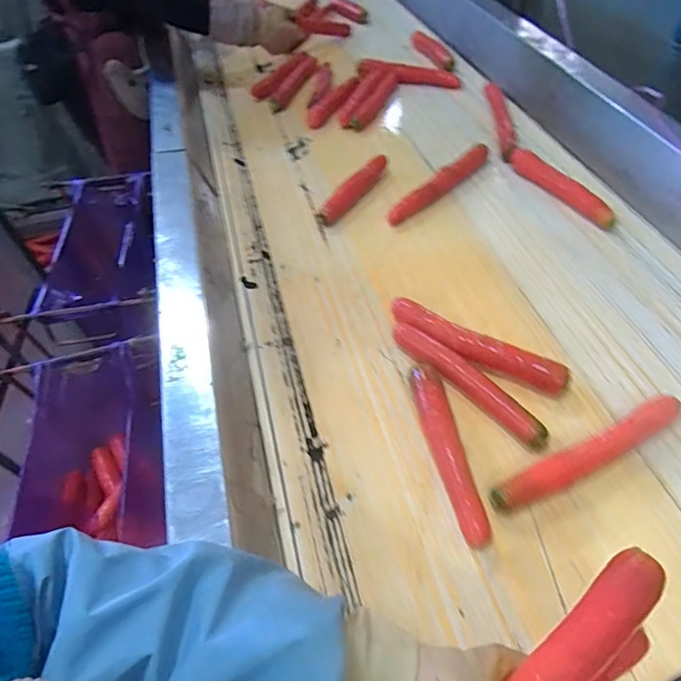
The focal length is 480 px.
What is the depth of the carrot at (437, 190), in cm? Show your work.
Edge pixels: (388, 223), (487, 147)
Actual size ≈ 21.9 cm
Apparent size = √((487 - 388)² + (223 - 147)²) = 125 px
Depth = focal length · actual size / apparent size = 480 · 21.9 / 125 = 84.1 cm
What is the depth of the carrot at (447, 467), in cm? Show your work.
Edge pixels: (418, 364), (480, 548)
Actual size ≈ 21.5 cm
Apparent size = √((480 - 418)² + (548 - 364)²) = 194 px
Depth = focal length · actual size / apparent size = 480 · 21.5 / 194 = 53.2 cm
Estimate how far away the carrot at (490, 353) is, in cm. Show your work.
Edge pixels: (391, 309), (567, 385)
Actual size ≈ 24.7 cm
Apparent size = √((567 - 391)² + (385 - 309)²) = 192 px
Depth = focal length · actual size / apparent size = 480 · 24.7 / 192 = 61.8 cm
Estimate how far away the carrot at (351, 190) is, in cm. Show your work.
Edge pixels: (319, 221), (386, 158)
Actual size ≈ 16.5 cm
Apparent size = √((386 - 319)² + (221 - 158)²) = 92 px
Depth = focal length · actual size / apparent size = 480 · 16.5 / 92 = 86.1 cm
